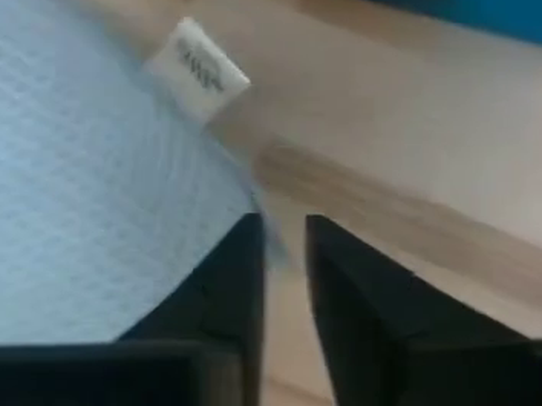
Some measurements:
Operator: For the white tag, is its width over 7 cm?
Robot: No
